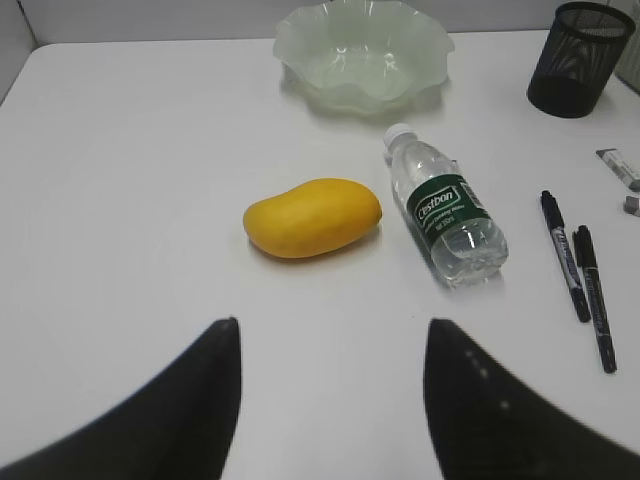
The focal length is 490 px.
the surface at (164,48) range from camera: 658 millimetres.
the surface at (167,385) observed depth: 87 millimetres.
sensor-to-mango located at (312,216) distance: 402 millimetres.
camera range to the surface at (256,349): 376 millimetres.
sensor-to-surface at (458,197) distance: 407 millimetres.
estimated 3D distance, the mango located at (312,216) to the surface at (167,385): 317 millimetres.
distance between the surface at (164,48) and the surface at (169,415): 663 millimetres.
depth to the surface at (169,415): 77 millimetres.
